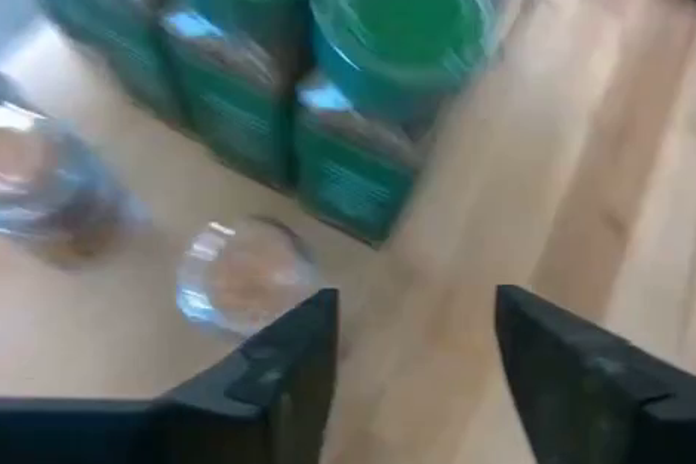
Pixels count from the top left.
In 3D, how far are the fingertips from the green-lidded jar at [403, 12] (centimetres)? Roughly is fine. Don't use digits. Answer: Seven centimetres
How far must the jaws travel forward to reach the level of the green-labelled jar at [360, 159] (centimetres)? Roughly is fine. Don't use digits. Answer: Four centimetres
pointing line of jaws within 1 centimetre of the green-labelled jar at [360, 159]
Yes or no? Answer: No
